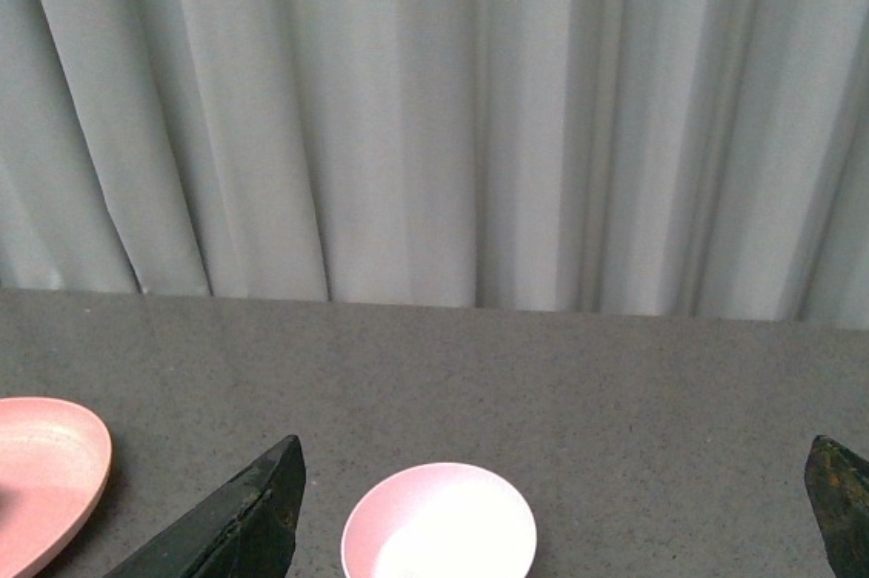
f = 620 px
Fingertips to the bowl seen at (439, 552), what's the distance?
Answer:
36.0 centimeters, roughly.
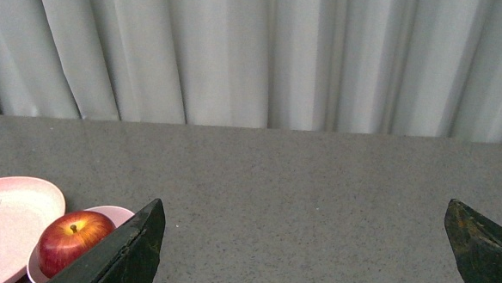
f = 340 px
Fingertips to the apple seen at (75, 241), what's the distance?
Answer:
34.5 centimeters, roughly.
